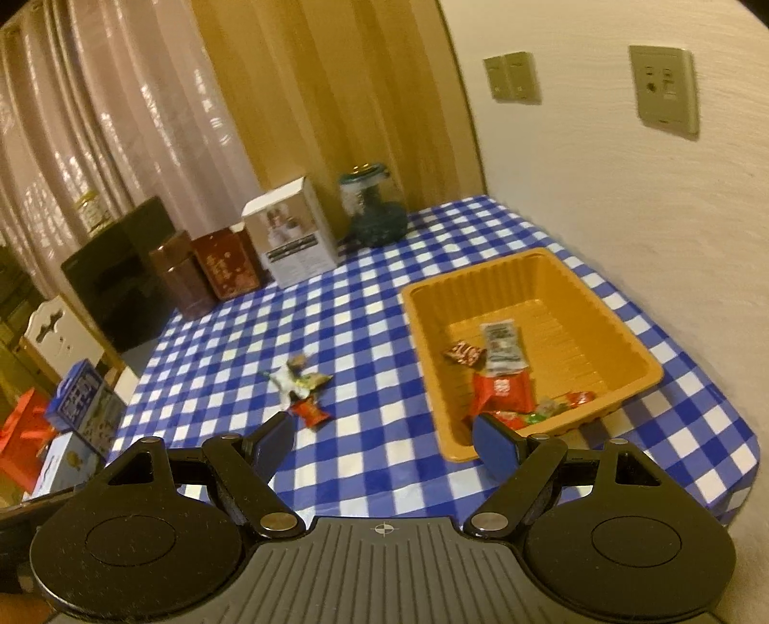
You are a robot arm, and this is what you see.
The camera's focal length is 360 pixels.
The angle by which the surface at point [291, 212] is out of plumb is 0°.
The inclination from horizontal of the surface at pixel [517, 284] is 73°.
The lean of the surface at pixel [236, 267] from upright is 0°.
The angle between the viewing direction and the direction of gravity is 56°.
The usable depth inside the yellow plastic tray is 63 mm.
